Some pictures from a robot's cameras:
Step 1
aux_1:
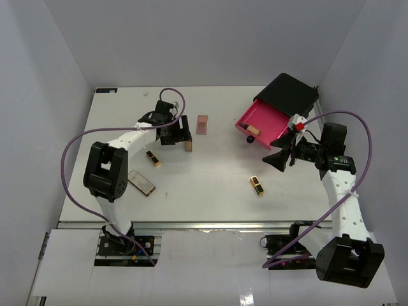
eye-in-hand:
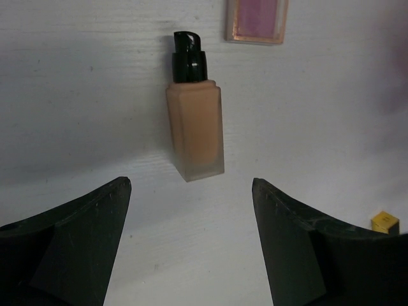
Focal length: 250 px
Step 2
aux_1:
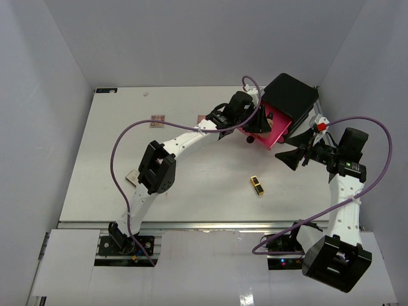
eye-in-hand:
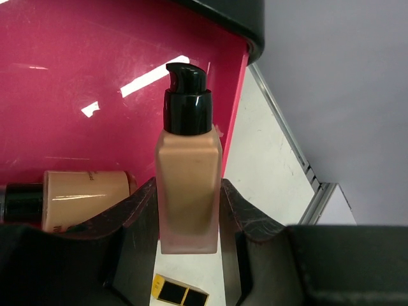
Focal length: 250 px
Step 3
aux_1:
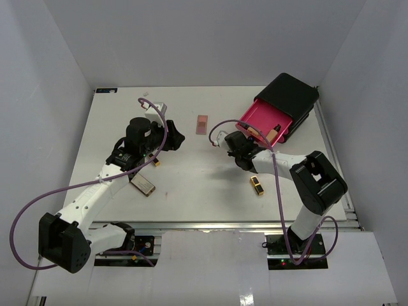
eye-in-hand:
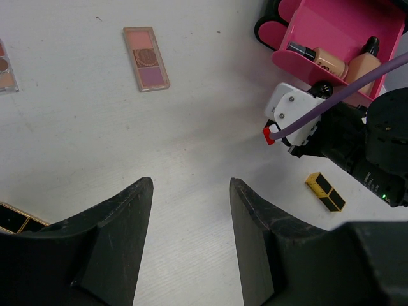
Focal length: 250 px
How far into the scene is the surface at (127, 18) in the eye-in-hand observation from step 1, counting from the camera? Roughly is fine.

16 centimeters

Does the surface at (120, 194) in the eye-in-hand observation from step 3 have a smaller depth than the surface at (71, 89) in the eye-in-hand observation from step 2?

Yep

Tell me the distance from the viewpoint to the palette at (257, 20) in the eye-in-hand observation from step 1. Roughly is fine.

18 centimeters

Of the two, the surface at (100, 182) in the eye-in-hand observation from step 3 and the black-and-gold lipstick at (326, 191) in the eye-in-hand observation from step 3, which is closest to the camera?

The surface at (100, 182) in the eye-in-hand observation from step 3

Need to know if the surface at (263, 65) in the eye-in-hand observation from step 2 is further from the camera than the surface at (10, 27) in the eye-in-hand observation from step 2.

Yep

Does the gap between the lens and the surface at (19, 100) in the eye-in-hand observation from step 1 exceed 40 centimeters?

Nope

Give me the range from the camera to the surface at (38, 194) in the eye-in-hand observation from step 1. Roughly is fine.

18 centimeters

